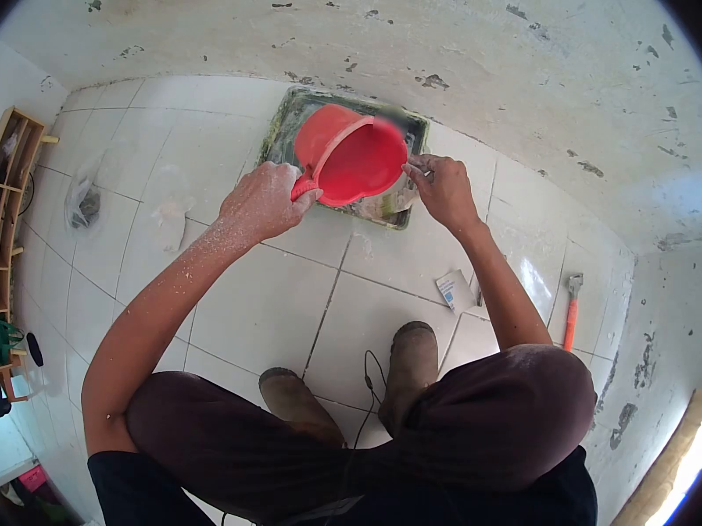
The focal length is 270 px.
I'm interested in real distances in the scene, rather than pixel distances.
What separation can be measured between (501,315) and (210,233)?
0.383 metres

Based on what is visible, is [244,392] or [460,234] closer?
[460,234]

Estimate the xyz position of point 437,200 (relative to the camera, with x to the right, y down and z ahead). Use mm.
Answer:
(117, -84, 346)

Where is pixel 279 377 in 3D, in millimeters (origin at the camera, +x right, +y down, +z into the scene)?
(-151, 243, 525)

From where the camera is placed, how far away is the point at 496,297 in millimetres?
331

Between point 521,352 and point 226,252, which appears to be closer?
point 521,352

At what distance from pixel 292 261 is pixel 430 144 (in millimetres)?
440

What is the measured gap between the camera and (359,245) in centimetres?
59.2

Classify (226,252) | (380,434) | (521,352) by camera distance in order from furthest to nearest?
(380,434) > (226,252) > (521,352)

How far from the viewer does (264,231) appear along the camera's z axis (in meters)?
0.288

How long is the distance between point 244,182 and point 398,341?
1.410 feet

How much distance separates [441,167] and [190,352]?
0.678 meters

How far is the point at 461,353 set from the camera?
0.583 metres

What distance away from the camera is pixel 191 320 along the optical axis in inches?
22.47

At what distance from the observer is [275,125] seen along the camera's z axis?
53.2cm

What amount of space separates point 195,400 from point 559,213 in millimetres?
920

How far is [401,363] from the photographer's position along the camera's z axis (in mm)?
516

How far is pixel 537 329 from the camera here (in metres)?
0.296

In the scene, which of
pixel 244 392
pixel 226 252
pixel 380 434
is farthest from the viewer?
pixel 244 392

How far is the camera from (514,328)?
310mm

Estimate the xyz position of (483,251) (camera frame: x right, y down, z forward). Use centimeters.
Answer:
(17.2, -1.5, 32.3)

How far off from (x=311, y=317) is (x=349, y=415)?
0.238 m
